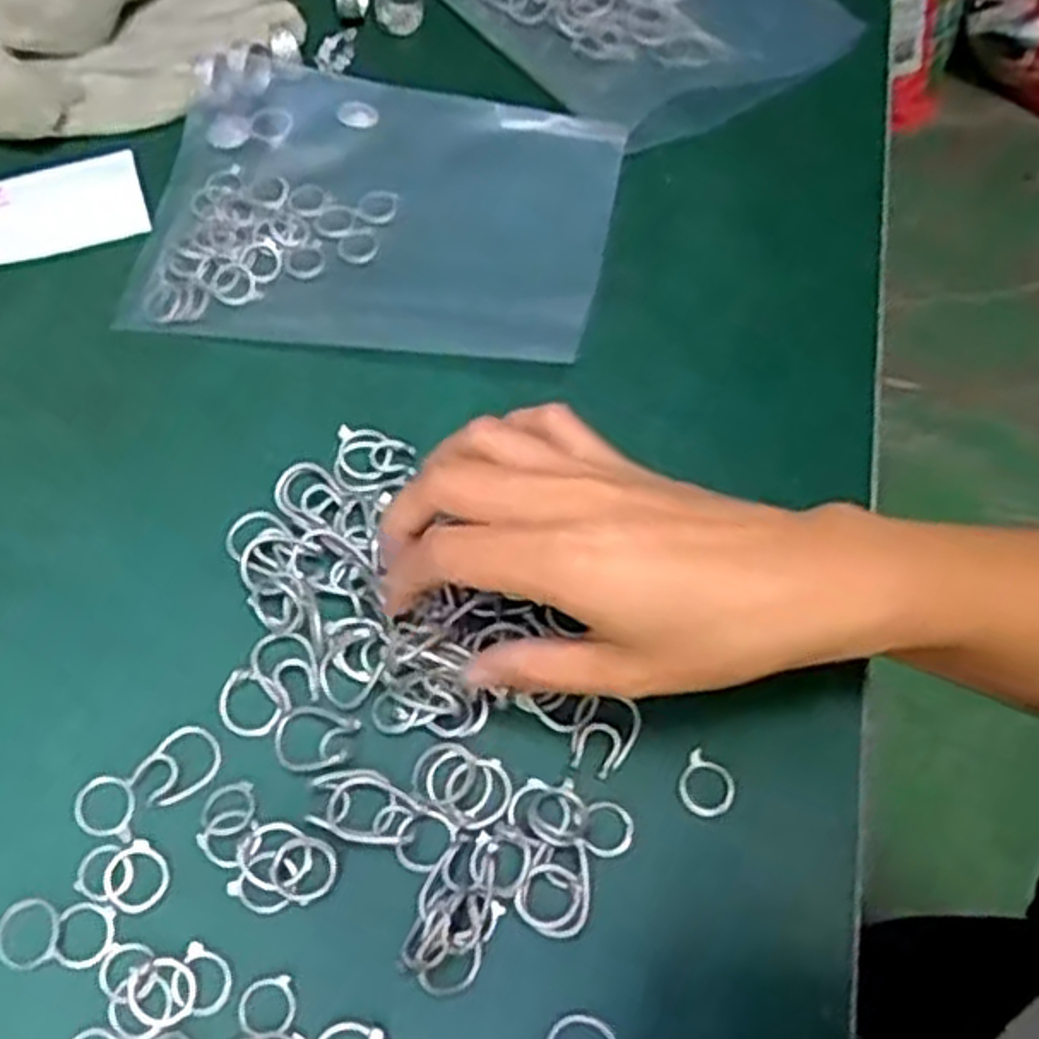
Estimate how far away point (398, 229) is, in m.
0.466
